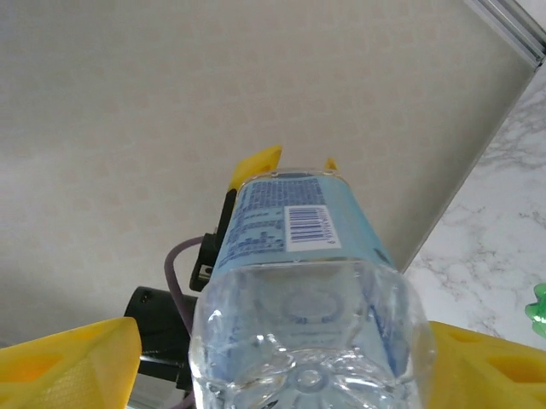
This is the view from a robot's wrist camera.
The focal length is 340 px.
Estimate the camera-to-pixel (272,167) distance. About 19.3 cm.
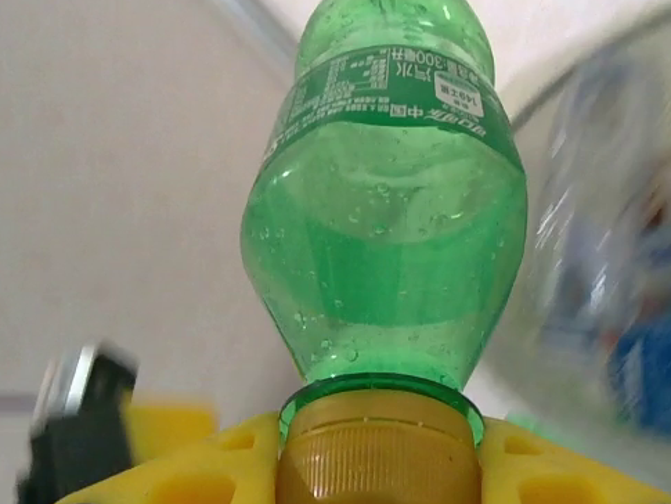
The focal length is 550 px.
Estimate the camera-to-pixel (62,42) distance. About 61.1 cm.
